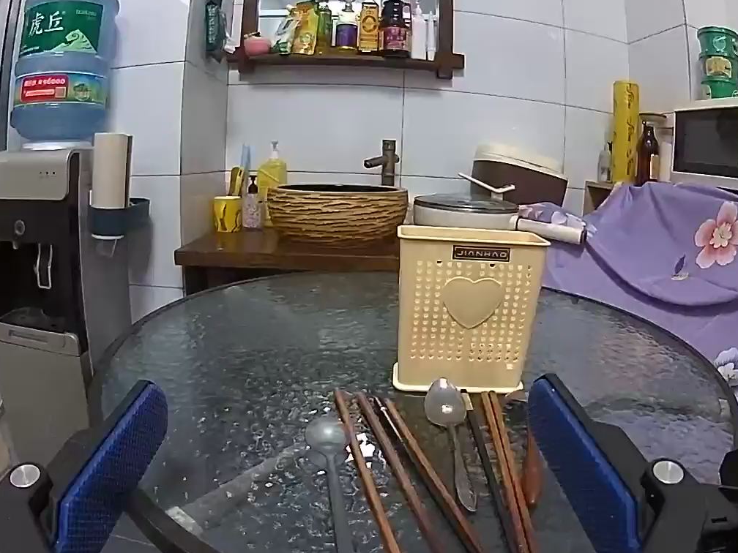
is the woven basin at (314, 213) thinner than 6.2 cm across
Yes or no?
No
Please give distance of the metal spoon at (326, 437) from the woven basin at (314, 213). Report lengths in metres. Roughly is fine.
It comes to 0.77 m.
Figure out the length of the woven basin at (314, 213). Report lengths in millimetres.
Approximately 352 mm.
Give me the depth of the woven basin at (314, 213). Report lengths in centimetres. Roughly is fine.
Looks like 107 cm.
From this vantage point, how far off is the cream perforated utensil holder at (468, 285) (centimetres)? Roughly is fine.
Estimated at 40 cm.
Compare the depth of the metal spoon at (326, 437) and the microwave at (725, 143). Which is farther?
The microwave is farther.
